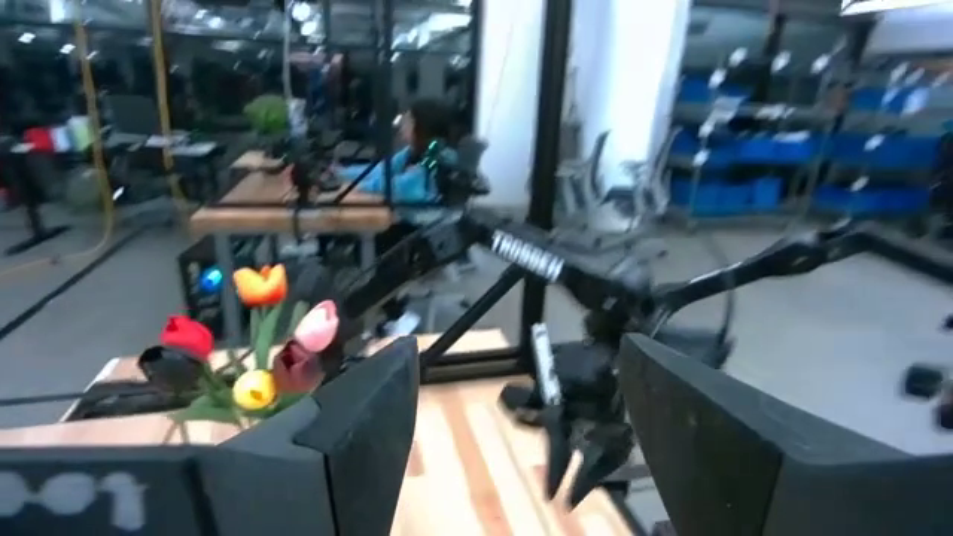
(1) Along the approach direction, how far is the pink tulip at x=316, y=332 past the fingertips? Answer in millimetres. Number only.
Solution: 278
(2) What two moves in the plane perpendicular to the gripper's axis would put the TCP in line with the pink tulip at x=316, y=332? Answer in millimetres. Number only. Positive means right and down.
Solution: (-153, 137)
